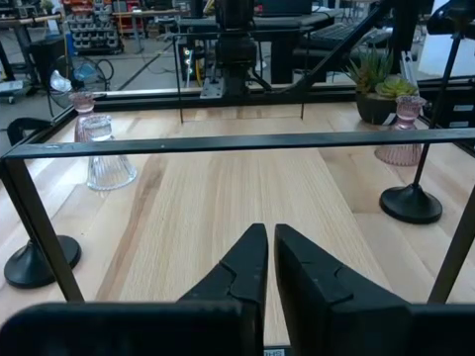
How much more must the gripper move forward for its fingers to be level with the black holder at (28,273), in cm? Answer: 13
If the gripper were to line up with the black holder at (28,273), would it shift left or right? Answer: left
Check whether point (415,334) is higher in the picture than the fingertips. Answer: no
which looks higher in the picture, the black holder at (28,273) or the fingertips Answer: the fingertips
